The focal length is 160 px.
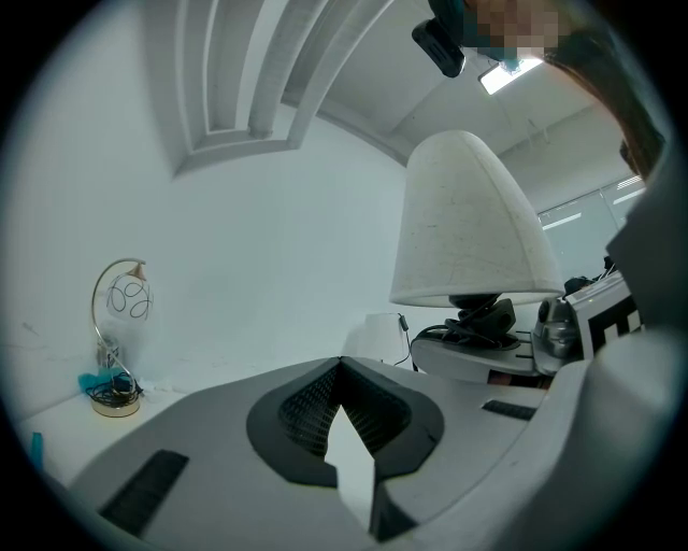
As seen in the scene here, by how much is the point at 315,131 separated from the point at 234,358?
1337 mm

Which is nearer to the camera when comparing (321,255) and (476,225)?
(476,225)

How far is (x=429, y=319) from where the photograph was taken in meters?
1.004

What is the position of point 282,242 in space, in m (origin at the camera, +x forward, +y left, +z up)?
(0.639, 0.257, 0.138)

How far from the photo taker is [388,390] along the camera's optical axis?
61mm

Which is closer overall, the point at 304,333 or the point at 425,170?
the point at 425,170

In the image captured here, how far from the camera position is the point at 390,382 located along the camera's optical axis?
0.067 meters

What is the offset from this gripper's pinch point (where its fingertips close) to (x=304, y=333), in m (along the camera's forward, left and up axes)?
(0.500, 0.164, -0.171)

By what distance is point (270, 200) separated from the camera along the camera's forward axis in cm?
64.6

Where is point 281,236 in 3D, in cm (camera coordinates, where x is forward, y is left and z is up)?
(64.3, 26.4, 16.7)

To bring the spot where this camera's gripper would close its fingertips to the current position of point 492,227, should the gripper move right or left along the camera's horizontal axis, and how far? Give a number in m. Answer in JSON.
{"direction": "right", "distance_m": 0.075}

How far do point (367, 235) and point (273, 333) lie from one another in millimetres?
664

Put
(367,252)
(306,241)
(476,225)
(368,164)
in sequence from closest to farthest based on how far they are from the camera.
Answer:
(476,225), (306,241), (367,252), (368,164)

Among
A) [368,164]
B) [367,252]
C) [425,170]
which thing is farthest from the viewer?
[368,164]

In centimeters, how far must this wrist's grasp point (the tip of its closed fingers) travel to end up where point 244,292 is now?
56.3

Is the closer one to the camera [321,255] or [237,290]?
[237,290]

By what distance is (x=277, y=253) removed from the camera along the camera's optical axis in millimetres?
622

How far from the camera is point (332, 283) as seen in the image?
2.340ft

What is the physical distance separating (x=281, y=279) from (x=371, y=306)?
44.3 cm

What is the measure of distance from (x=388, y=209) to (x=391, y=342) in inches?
33.00

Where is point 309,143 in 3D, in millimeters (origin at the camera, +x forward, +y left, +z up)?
(822, 217, 813)

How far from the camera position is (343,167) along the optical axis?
90.8 cm

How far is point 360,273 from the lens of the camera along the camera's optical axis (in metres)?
0.798

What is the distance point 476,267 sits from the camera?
7.3cm

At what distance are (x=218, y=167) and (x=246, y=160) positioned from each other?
137mm

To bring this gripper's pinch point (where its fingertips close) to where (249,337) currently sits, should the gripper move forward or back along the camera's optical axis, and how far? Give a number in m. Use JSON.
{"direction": "forward", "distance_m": 0.401}

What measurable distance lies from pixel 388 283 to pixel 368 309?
7.97 inches
